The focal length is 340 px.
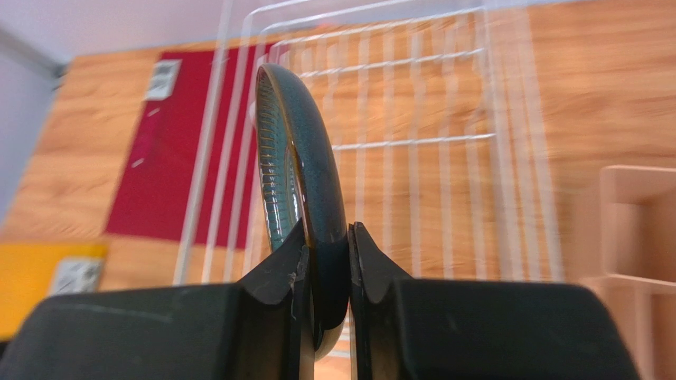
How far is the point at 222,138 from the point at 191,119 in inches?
2.77

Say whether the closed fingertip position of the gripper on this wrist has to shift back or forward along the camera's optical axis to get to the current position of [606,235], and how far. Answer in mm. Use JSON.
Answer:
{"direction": "forward", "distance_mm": 102}

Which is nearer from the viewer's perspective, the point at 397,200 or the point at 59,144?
the point at 397,200

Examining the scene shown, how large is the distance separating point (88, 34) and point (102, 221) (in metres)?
0.352

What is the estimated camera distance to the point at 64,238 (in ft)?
1.723

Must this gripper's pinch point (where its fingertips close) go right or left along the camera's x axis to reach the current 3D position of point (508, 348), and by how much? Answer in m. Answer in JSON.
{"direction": "right", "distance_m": 0.016}

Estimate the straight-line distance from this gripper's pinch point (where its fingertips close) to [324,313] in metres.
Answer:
0.051

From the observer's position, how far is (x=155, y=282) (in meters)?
0.452

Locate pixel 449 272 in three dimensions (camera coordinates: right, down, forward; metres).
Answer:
(0.119, 0.086, 0.348)

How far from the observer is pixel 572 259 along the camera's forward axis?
31.9cm

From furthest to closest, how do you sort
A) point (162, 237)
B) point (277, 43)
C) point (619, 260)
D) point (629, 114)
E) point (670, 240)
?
1. point (277, 43)
2. point (162, 237)
3. point (629, 114)
4. point (619, 260)
5. point (670, 240)

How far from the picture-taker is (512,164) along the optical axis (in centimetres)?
36.2

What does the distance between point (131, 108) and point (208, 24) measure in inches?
7.63

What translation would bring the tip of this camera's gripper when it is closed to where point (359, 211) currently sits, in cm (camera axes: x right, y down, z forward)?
(3.1, 1.0, 24.8)

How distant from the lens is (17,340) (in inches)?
1.26

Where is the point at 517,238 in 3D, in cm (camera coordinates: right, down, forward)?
(18.4, 5.0, 33.9)

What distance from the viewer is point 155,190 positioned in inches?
19.54

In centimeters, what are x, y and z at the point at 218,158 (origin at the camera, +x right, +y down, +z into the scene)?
(-16.2, -4.3, 48.1)

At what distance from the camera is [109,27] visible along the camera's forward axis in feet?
1.903

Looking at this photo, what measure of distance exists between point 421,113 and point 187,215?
33.3 centimetres

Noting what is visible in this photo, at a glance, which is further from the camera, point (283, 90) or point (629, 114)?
point (629, 114)

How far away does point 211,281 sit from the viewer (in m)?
0.427

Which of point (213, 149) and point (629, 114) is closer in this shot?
point (629, 114)

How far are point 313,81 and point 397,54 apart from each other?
119mm

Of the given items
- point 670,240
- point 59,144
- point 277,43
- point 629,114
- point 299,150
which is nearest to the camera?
point 299,150

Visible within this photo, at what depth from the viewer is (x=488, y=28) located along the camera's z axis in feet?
1.368

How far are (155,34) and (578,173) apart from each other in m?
0.651
